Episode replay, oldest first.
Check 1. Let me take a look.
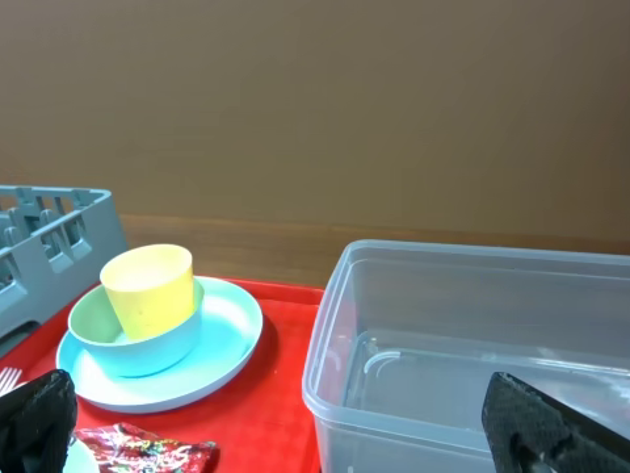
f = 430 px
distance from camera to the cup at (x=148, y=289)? 320 mm
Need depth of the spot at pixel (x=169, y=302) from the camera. 332 mm
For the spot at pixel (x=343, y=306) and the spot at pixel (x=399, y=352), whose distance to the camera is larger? the spot at pixel (x=399, y=352)
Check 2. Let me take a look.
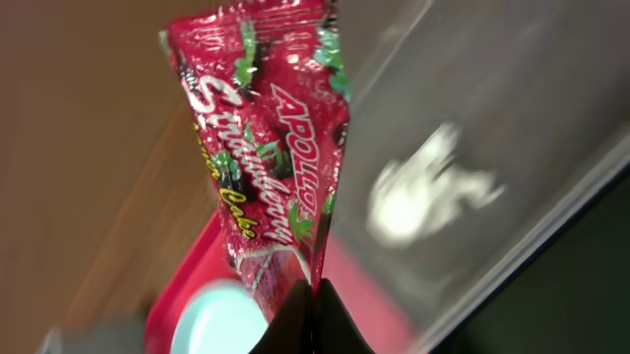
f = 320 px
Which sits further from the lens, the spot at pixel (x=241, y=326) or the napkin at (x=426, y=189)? the spot at pixel (x=241, y=326)
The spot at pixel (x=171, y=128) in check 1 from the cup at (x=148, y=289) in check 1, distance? 391 mm
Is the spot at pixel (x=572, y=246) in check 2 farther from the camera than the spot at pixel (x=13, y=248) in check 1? nope
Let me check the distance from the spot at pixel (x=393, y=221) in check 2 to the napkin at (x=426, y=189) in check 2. 36 mm
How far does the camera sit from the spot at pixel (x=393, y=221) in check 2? 255 mm
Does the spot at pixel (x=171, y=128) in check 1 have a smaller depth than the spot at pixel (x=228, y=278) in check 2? nope
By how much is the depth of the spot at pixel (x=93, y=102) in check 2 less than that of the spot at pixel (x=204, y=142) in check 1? 239 mm
